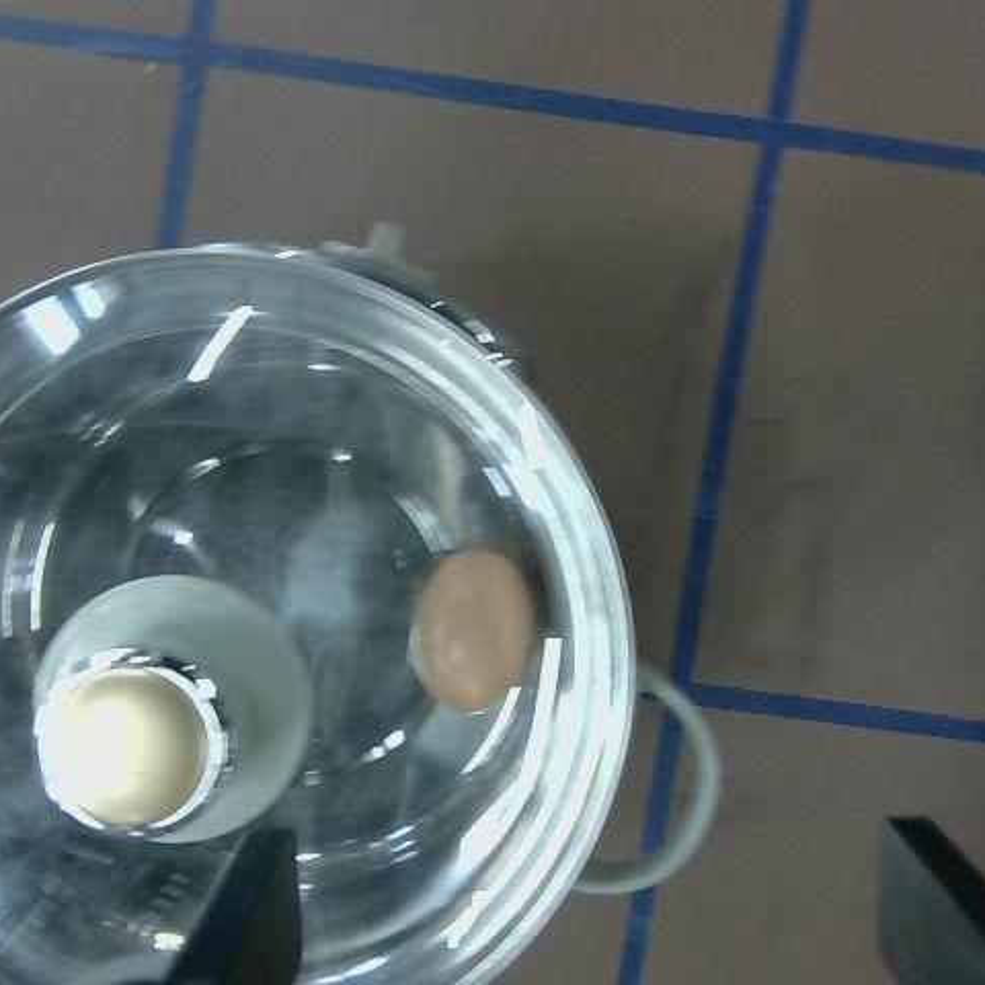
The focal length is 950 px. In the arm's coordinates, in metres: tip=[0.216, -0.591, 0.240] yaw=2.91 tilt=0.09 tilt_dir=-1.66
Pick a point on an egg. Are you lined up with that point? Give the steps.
Egg: at (475, 614)
Where the gripper would land: (556, 680)
Offset right in the picture: about -0.025 m
Offset up in the picture: about 0.019 m
Picture right, in the arm's axes = (cos(yaw), sin(yaw)) = (cos(2.91), sin(2.91)) = (-0.973, 0.230)
Picture up, in the arm's axes = (-sin(yaw), cos(yaw)) = (-0.230, -0.973)
Move = offset right * picture right + offset up * picture up = -0.025 * (-0.973, 0.230) + 0.019 * (-0.230, -0.973) = (0.020, -0.024) m
Target = tip + move = (0.216, -0.591) + (0.020, -0.024) = (0.236, -0.615) m
Length of the move = sqrt(0.020^2 + (-0.024)^2) = 0.031 m
Lined up (within 0.02 m)? 0.031 >= 0.02, so no
